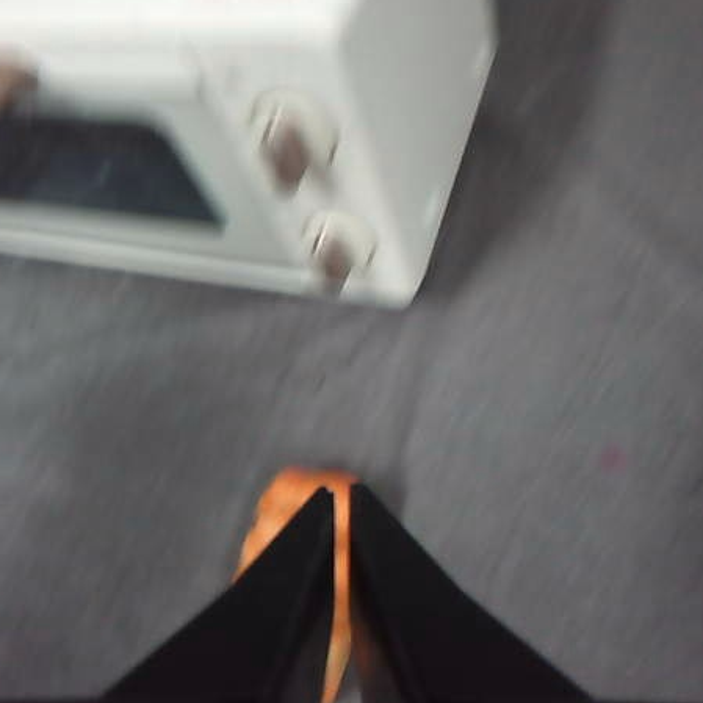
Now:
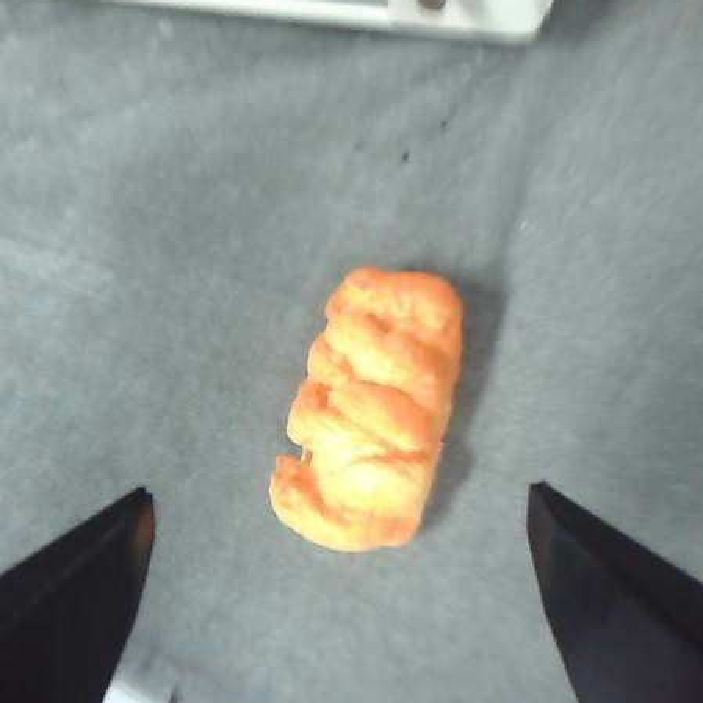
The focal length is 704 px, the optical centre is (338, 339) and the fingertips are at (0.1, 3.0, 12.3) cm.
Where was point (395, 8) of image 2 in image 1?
[306, 281]
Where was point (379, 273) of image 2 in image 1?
[303, 471]
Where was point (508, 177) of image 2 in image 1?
[401, 399]
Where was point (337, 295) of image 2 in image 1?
[268, 491]
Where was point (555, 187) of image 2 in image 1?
[437, 407]
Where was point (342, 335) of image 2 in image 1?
[272, 525]
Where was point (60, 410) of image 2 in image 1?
[18, 600]
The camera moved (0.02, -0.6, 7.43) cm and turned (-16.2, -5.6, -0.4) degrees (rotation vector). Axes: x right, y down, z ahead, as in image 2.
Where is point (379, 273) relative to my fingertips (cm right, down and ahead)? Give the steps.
Match in image 1: (303, 471)
Lens distortion: small
Without the rotation = (303, 471) rotated by (16.2, 5.6, 0.4) degrees = (372, 270)
Shift in x = 372 - 379 = -7 px, too small to triangulate
Estimated depth ≈ 27.6 cm
Right of the camera = (x - centre x) · depth / focal length = (379 - 338) · 27.6 / 704 = 1.6 cm
Down from the camera = (y - centre y) · depth / focal length = (273 - 339) · 27.6 / 704 = -2.6 cm
From the fingertips = (right, down, depth) - fingertips = (1.6, -2.6, 27.6) - (0.1, 3.0, 12.3) = (1.5, -5.6, 15.3) cm
Between the fingers? no
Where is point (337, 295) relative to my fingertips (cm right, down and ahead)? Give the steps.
Match in image 1: (268, 491)
Lens distortion: small
Without the rotation = (268, 491) rotated by (16.2, 5.6, 0.4) degrees = (338, 289)
Shift in y = 289 - 295 = -6 px, too small to triangulate
Estimated depth ≈ 28.3 cm
Right of the camera = (x - centre x) · depth / focal length = (337 - 338) · 28.3 / 704 = 0.0 cm
Down from the camera = (y - centre y) · depth / focal length = (295 - 339) · 28.3 / 704 = -1.8 cm
From the fingertips = (right, down, depth) - fingertips = (0.0, -1.8, 28.3) - (0.1, 3.0, 12.3) = (-0.1, -4.8, 16.0) cm
Between the fingers? no
